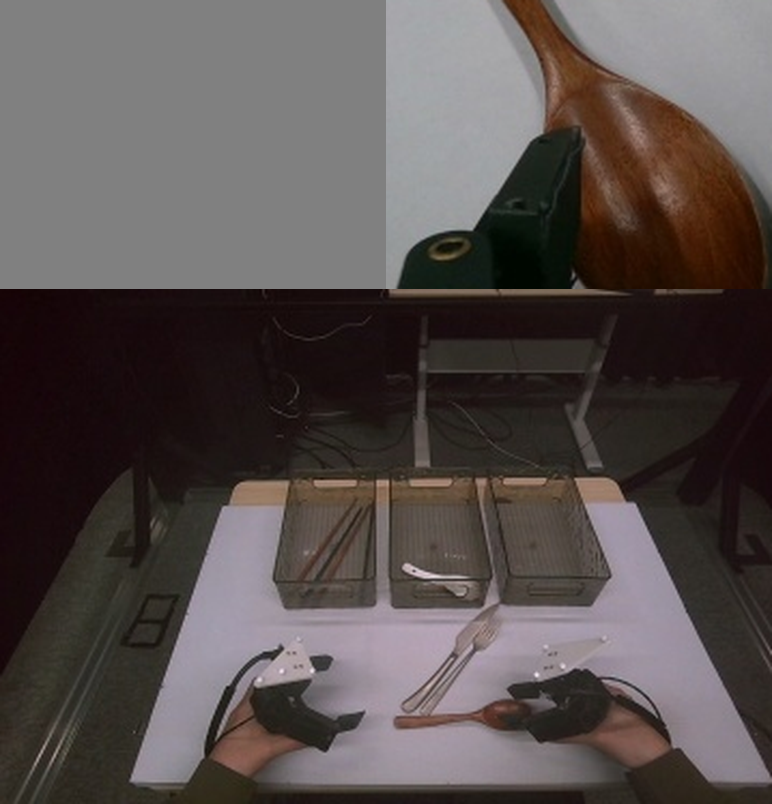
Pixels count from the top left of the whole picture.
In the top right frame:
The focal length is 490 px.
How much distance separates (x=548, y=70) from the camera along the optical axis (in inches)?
5.17

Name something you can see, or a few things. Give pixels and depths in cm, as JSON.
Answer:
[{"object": "reddish-brown wooden spoon", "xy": [652, 218], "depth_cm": 9.0}]

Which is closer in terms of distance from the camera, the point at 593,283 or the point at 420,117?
the point at 593,283

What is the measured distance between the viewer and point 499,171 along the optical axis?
0.422 ft

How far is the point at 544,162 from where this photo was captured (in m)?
0.08

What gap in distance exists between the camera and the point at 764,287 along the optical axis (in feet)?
0.28

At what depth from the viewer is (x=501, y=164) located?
129 mm

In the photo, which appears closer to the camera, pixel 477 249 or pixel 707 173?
pixel 477 249

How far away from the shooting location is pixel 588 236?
0.311 feet

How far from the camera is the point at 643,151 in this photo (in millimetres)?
95

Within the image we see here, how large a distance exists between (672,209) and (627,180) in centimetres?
1.1

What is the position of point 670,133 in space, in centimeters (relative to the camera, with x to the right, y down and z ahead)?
(1.8, -0.2, 9.5)

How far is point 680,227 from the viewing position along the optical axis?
8.8cm

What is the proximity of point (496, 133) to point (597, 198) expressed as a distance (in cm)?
4.7

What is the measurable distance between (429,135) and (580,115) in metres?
0.05

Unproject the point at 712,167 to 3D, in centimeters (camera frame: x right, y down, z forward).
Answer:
(2.6, 0.4, 9.1)

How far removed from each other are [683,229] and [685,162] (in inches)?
0.51

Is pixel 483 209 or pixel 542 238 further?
pixel 483 209
